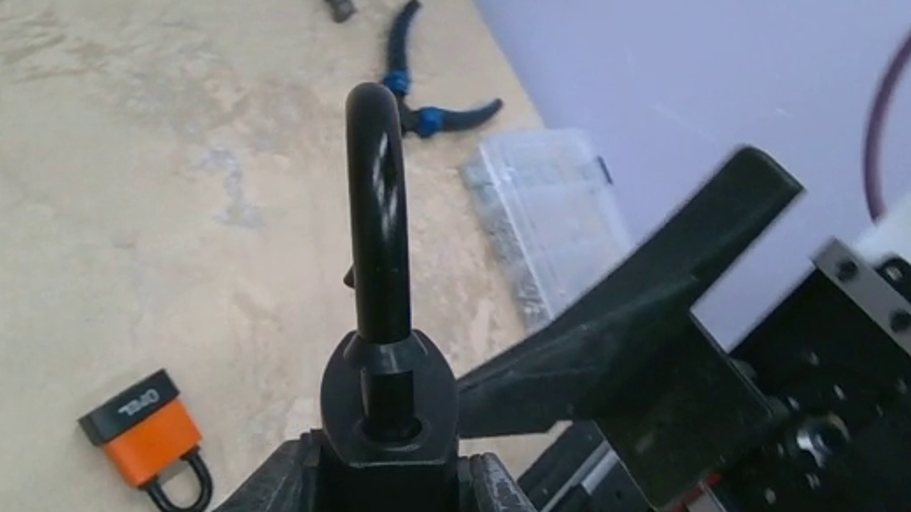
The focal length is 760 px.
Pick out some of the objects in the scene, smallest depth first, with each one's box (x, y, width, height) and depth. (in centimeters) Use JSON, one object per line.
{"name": "blue and black pliers", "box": [380, 0, 123, 139], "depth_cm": 57.2}
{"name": "clear plastic box", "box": [461, 130, 170, 201], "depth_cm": 60.0}

